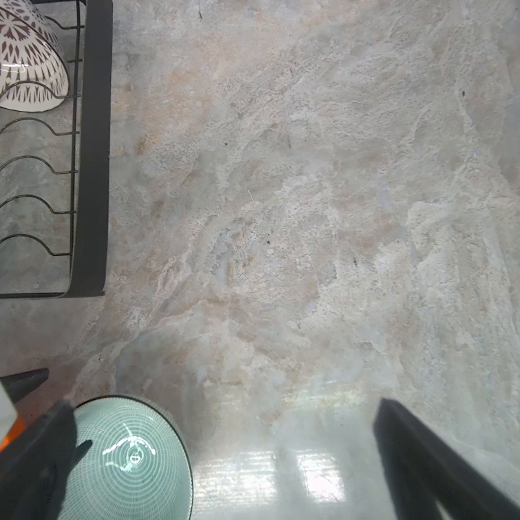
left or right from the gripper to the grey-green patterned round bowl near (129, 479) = Left
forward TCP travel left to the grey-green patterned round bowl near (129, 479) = 88 millimeters
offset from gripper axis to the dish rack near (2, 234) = Left: 216 millimeters, then down: 52 millimeters
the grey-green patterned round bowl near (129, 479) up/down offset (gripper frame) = Down: 196 millimeters
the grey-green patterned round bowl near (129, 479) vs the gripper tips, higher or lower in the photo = Lower
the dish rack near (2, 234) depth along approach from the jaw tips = 221 millimeters
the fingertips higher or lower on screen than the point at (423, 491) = Higher
